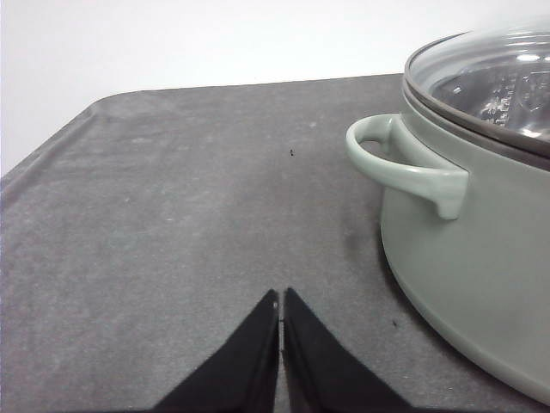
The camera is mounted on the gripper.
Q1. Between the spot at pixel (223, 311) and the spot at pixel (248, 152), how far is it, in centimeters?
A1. roughly 25.4 cm

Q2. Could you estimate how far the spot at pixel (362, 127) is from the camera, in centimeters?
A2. roughly 21.5 cm

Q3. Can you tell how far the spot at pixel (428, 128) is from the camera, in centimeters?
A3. roughly 18.7 cm

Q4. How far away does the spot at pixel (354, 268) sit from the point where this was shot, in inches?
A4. roughly 12.0 in

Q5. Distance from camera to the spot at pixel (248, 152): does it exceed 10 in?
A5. yes

